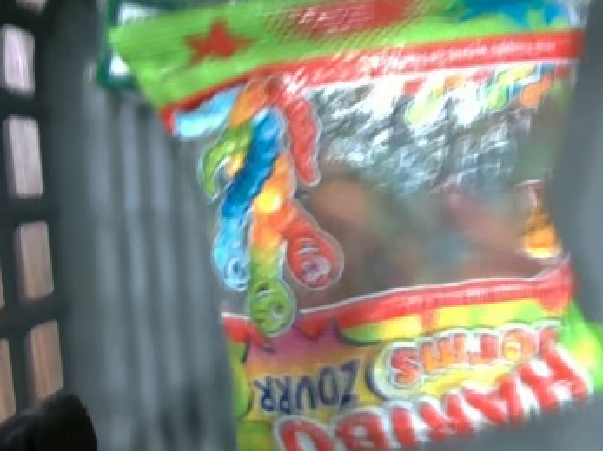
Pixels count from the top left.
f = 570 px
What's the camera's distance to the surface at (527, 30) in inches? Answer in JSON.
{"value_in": 6.5}

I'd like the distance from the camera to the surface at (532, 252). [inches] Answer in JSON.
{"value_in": 6.8}

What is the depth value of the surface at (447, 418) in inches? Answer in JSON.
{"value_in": 7.0}

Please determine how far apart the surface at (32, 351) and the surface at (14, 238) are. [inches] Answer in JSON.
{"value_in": 1.6}

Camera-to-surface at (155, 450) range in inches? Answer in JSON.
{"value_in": 9.0}

